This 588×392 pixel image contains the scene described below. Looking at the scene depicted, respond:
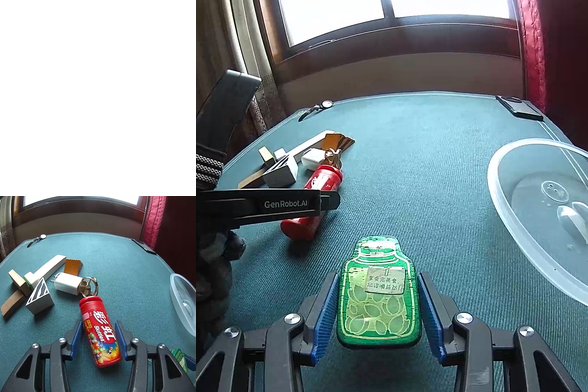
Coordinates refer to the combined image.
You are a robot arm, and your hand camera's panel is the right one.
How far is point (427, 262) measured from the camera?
159 mm

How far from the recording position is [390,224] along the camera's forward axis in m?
0.194

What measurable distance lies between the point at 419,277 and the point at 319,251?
0.109 m

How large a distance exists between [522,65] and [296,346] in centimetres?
78.0

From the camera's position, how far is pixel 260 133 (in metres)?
0.836

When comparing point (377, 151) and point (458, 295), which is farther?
point (377, 151)

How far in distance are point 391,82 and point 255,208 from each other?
76.9 cm

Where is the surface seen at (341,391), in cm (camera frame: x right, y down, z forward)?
(-2.9, 11.8, 8.8)

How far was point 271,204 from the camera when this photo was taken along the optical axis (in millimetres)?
110

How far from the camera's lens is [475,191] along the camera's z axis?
214mm

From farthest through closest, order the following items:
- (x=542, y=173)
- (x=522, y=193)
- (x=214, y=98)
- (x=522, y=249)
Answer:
(x=542, y=173)
(x=522, y=193)
(x=522, y=249)
(x=214, y=98)

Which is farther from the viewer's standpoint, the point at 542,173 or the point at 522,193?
the point at 542,173

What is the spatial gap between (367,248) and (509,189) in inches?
6.57

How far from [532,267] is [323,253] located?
0.578ft

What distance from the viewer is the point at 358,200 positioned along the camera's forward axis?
226 millimetres

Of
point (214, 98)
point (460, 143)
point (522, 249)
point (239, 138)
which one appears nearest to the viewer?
point (214, 98)

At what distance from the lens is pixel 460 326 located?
2.64 inches

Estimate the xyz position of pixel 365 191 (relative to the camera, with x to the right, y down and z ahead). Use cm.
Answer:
(-2.9, -0.5, 23.7)

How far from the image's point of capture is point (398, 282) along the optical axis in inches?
4.09

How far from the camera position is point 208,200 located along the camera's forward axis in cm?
8.1

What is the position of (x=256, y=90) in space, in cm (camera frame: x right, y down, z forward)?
(-8.4, -7.1, 10.7)

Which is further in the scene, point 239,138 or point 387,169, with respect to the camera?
point 239,138

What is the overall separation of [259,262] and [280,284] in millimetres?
44
